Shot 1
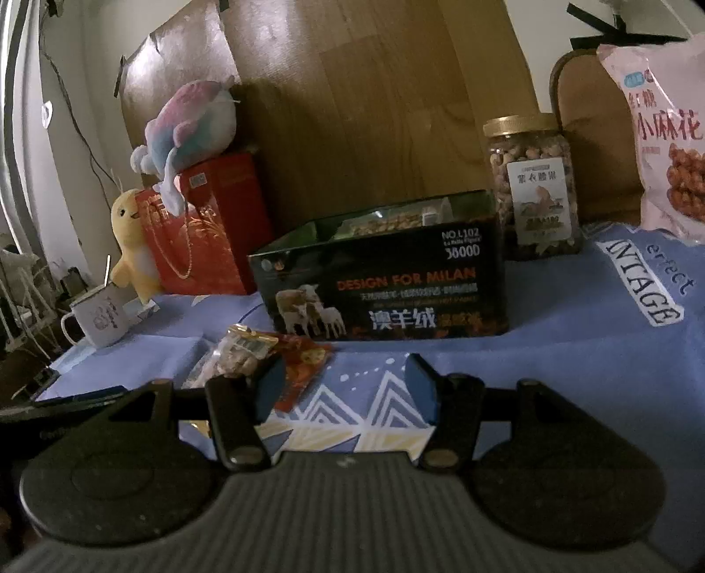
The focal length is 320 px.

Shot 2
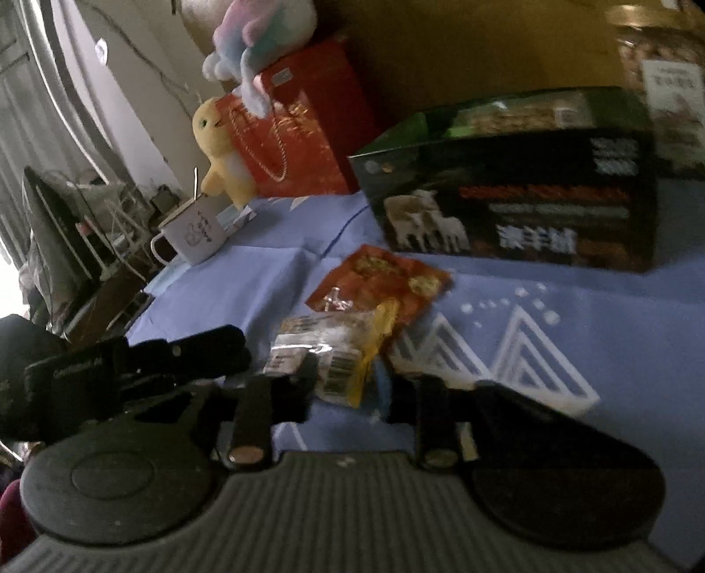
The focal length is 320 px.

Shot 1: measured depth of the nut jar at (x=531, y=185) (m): 0.279
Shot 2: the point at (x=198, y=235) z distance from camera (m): 0.451
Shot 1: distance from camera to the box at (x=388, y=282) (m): 0.226
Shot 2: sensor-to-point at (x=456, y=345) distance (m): 0.163
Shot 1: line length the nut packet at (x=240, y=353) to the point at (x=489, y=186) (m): 0.356
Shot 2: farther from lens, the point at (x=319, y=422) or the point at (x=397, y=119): point at (x=397, y=119)
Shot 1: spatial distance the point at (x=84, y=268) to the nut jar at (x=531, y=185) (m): 0.887
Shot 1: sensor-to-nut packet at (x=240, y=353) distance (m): 0.231
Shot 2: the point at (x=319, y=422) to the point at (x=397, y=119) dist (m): 0.411
